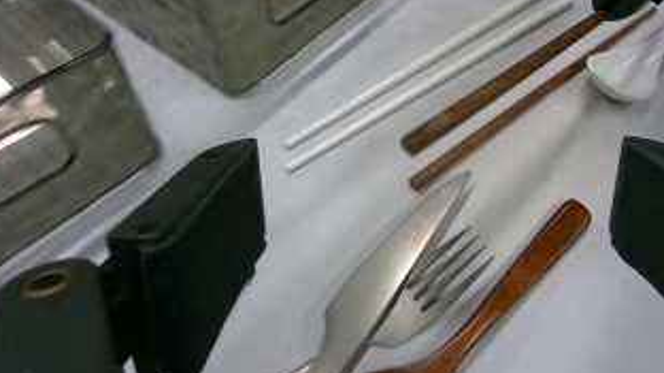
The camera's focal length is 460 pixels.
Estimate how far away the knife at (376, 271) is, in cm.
19.6
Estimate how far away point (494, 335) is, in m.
0.20
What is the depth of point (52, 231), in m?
0.20
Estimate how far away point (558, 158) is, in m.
0.26
